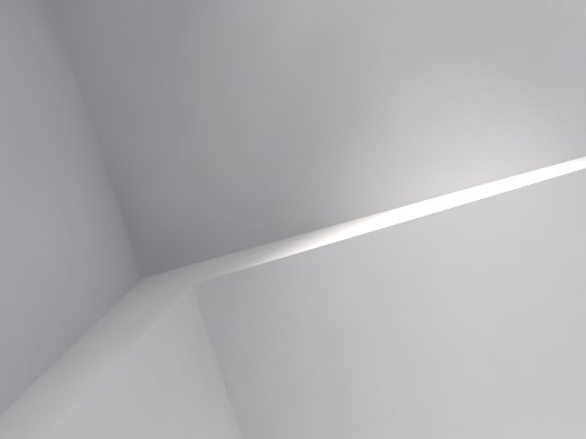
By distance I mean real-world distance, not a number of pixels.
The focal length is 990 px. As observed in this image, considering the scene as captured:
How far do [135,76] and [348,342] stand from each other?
0.97 m

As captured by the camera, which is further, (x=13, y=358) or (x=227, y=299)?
(x=227, y=299)

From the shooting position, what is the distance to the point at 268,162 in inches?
112

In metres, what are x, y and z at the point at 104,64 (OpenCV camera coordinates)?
(-0.55, -0.45, 2.85)

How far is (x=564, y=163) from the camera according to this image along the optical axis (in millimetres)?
2725

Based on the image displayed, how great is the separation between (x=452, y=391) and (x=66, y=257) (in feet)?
3.57

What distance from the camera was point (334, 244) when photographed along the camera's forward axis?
264 centimetres

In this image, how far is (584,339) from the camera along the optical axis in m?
2.67

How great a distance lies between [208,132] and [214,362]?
66 cm

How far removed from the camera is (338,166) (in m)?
2.83

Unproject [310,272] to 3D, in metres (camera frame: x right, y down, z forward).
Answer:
(0.05, 0.14, 2.65)

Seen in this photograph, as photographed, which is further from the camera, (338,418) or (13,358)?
(338,418)

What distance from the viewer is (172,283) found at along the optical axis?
276 cm

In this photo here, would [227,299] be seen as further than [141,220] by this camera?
No

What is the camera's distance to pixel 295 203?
287cm

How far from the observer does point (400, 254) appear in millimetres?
2637

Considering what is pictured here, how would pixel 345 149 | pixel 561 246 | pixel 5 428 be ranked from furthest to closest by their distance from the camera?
pixel 345 149 → pixel 561 246 → pixel 5 428

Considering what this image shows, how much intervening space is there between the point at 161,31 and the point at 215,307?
0.80 meters

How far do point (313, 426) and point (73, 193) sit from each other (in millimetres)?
908

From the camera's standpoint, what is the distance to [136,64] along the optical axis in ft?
9.32

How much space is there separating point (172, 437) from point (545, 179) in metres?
1.16

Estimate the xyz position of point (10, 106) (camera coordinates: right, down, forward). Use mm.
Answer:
(-690, -276, 2397)

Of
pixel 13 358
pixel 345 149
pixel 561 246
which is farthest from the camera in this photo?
pixel 345 149
